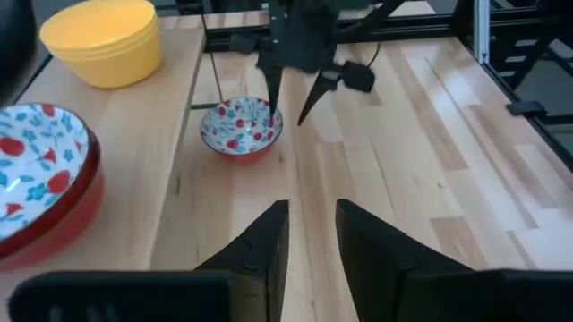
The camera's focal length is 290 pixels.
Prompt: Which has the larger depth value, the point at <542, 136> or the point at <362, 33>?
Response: the point at <362, 33>

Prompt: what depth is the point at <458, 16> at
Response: 63.5 cm

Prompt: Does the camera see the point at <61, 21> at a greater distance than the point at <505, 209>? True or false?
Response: false

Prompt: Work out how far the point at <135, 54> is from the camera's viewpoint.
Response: 30.8 cm

